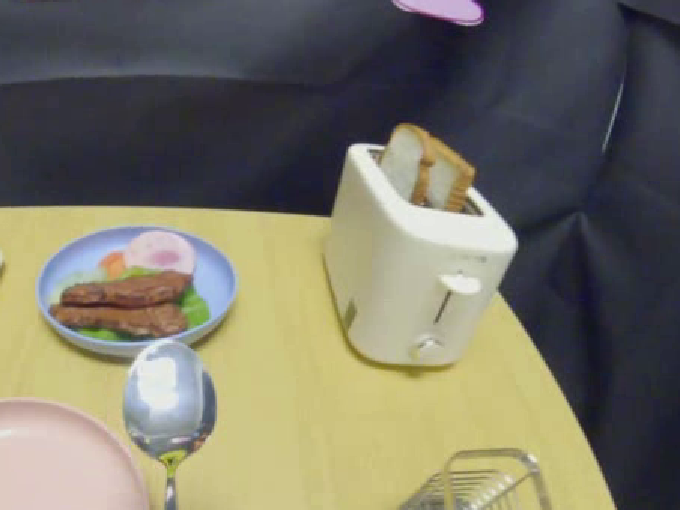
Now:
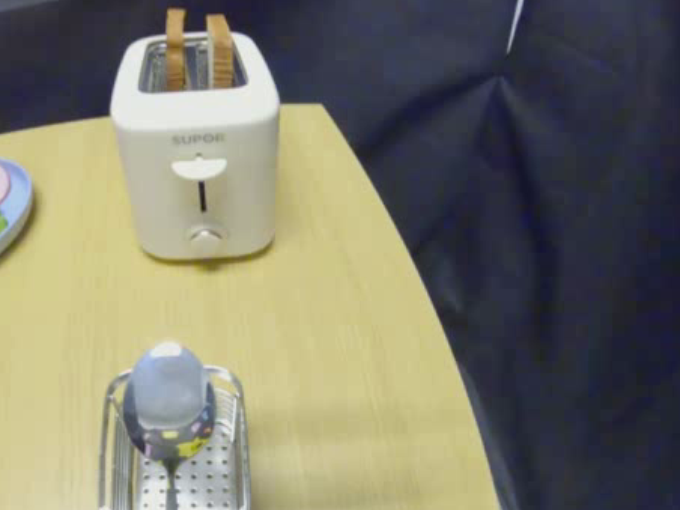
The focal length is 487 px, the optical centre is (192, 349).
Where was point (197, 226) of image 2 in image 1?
[425, 335]
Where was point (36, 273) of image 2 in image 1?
[242, 355]
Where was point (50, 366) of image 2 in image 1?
[291, 453]
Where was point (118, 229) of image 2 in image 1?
[320, 326]
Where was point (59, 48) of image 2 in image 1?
[224, 131]
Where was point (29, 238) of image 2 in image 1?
[232, 319]
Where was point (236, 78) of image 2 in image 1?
[469, 206]
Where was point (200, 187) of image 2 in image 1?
[446, 300]
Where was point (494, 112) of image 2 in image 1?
[571, 245]
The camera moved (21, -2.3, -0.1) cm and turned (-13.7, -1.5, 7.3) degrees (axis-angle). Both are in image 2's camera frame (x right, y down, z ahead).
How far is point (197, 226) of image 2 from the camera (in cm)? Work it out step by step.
Match in image 1: (425, 335)
Lens distortion: too large to triangulate
Depth by eye: about 38.6 cm
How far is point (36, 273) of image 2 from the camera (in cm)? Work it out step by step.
Match in image 1: (242, 355)
Lens distortion: too large to triangulate
Depth by eye: about 44.6 cm
